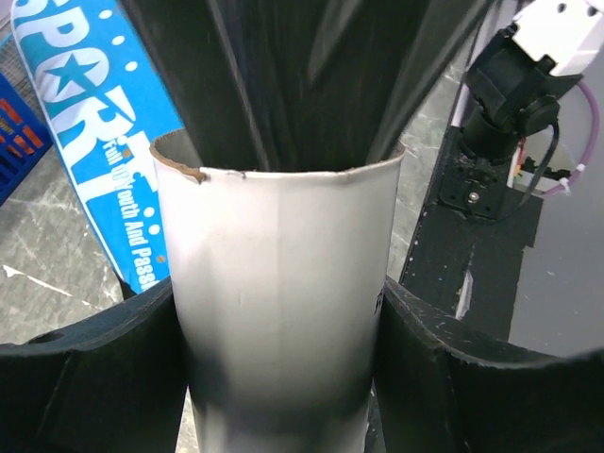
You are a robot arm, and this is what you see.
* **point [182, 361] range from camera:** 12 cm
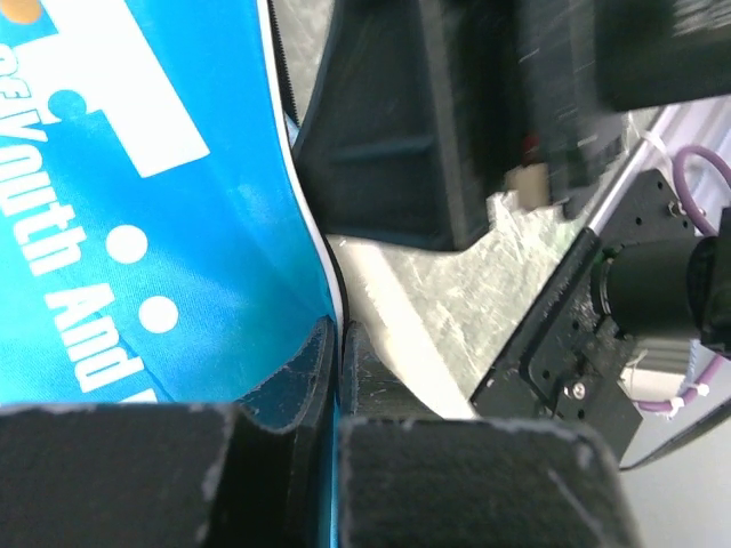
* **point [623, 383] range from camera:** 31 cm
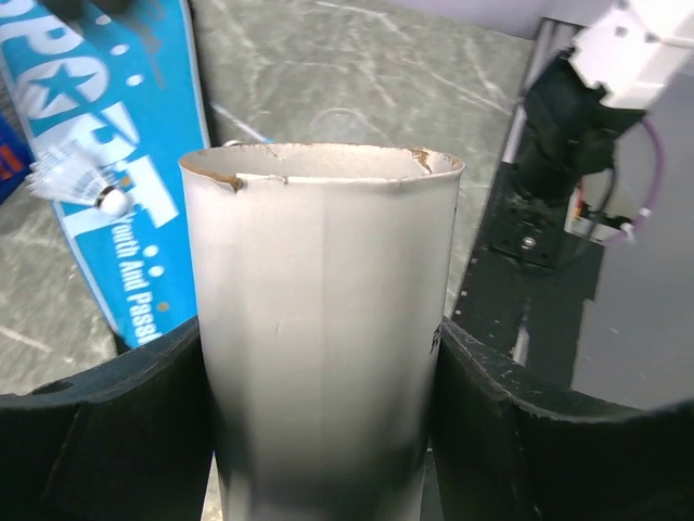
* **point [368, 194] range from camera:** 7 cm
